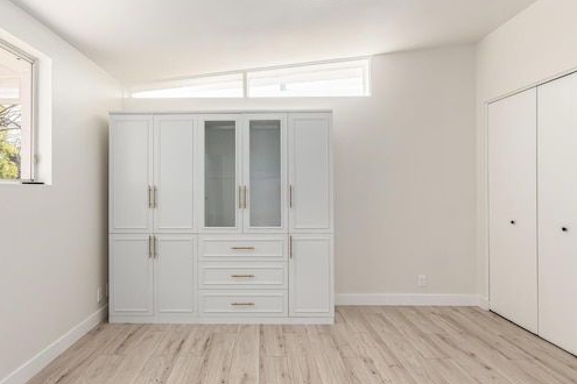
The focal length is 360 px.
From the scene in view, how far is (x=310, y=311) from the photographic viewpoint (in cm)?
353

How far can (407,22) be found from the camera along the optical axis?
335cm

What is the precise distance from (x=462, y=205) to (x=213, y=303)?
9.48ft

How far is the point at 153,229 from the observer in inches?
135

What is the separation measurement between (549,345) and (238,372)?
8.37 feet

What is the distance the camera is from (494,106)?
154 inches

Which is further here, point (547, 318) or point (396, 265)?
point (396, 265)

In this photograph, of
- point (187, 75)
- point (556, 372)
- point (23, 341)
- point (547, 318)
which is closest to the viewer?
point (23, 341)

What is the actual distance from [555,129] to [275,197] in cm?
238

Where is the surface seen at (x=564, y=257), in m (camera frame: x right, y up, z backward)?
(2.14, -0.51, -3.05)

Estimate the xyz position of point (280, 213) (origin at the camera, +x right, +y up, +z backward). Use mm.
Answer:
(-92, -211, -3555)

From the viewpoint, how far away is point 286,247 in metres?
3.54

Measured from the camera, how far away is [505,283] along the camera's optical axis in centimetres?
377

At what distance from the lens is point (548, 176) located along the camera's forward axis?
3.22m

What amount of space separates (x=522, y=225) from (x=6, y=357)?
418cm

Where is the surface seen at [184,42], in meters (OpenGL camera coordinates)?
(-0.92, 1.33, -3.12)

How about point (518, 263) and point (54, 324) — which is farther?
point (518, 263)

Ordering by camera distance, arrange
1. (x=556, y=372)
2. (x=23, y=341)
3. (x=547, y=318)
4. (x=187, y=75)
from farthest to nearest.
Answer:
(x=187, y=75)
(x=547, y=318)
(x=556, y=372)
(x=23, y=341)

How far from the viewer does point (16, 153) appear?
242 centimetres

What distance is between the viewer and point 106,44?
2944 millimetres

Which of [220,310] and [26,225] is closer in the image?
[26,225]

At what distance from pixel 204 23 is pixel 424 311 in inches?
139

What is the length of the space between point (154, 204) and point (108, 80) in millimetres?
1452
